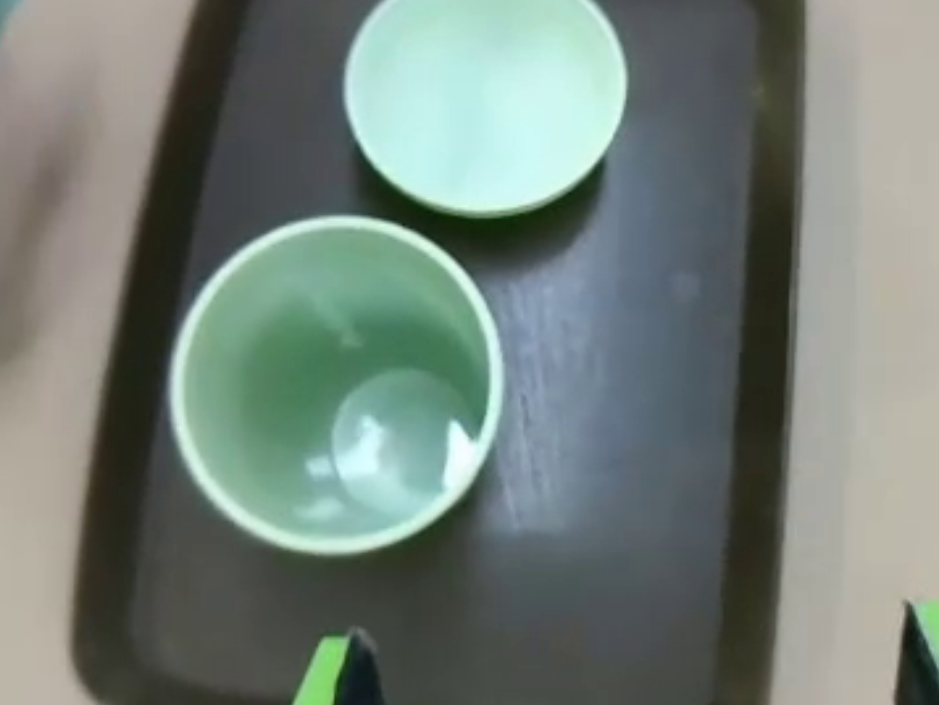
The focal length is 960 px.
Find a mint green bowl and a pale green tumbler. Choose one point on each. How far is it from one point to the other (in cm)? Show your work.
Mint green bowl: pixel (485, 88), depth ~ 41.3 cm
Pale green tumbler: pixel (332, 385), depth ~ 37.2 cm
Gap across the image ~ 14.1 cm
Depth gap = 41.3 - 37.2 = 4.1 cm
Distance = sqrt(gap across the image**2 + depth gap**2) = sqrt(14.1**2 + 4.1**2) = 14.7 cm
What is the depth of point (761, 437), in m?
0.394
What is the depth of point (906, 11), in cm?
46.5
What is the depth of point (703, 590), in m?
0.391
